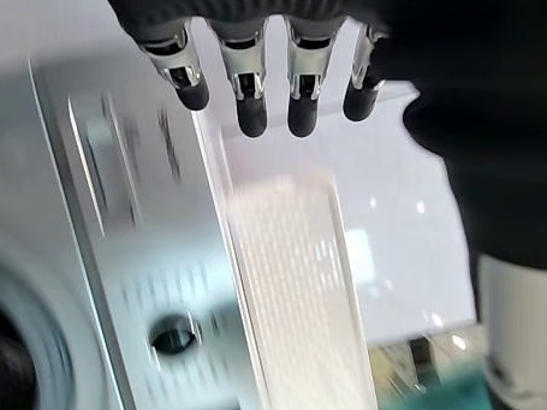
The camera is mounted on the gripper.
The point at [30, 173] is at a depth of 35.7cm.
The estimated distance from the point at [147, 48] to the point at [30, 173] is 29.4cm.
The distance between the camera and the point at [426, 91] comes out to 7.0cm.
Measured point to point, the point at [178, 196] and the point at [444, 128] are 32.9cm apart.
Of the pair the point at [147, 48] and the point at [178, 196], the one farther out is the point at [178, 196].
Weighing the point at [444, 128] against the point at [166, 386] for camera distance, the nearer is the point at [444, 128].
